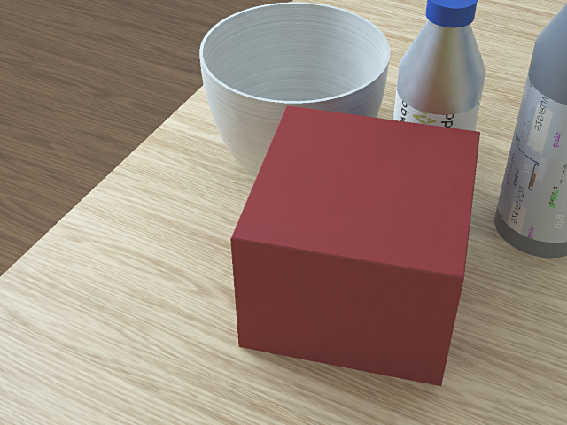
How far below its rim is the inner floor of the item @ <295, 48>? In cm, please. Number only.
8.5
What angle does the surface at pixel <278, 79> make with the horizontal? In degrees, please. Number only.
72
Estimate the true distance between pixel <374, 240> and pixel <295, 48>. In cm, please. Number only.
28.6
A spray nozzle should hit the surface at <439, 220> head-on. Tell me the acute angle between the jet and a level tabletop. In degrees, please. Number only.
90
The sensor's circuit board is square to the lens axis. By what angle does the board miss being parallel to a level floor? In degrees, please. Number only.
47
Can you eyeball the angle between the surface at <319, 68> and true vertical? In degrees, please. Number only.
14
